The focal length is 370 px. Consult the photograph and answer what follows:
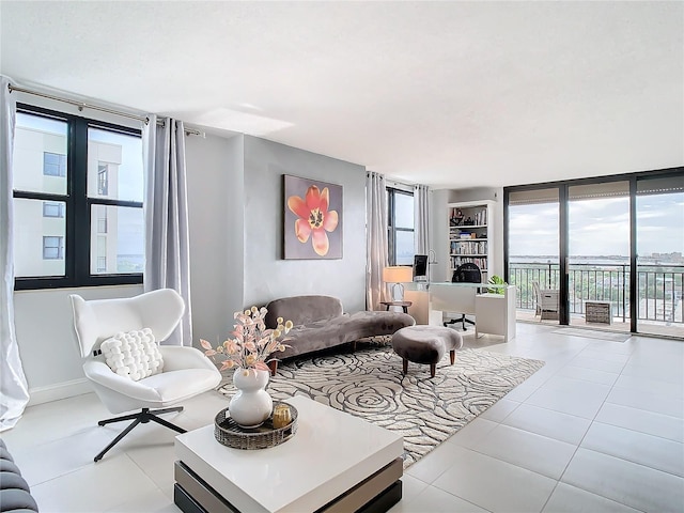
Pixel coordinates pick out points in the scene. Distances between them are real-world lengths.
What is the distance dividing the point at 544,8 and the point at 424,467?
256cm

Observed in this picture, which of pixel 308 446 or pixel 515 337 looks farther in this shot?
pixel 515 337

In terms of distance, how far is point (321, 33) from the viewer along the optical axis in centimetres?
217

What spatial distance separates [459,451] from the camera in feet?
7.54

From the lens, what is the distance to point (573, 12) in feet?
6.46

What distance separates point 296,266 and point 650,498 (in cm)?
369

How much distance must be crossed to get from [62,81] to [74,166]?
2.40 feet

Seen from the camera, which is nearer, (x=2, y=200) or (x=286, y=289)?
(x=2, y=200)

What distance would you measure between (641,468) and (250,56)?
3.40 meters

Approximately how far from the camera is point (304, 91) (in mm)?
2982

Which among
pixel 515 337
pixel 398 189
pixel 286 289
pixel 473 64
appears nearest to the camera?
pixel 473 64

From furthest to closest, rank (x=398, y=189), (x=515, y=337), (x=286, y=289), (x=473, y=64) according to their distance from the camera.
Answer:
(x=398, y=189)
(x=515, y=337)
(x=286, y=289)
(x=473, y=64)

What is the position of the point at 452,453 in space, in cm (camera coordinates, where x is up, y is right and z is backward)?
(-120, 67, -227)

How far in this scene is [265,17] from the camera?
6.64 ft

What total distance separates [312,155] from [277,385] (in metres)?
2.92

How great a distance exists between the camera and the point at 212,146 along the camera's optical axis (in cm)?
421

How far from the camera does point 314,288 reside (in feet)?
16.1

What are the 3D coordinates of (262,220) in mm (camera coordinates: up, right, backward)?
(413, -918, -4309)

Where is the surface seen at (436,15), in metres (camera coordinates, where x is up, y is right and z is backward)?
(1.28, 0.50, -1.99)

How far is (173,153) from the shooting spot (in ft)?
11.9

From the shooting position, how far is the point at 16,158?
307cm

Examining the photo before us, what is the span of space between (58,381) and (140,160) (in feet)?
7.04

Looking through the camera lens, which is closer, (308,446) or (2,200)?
(308,446)
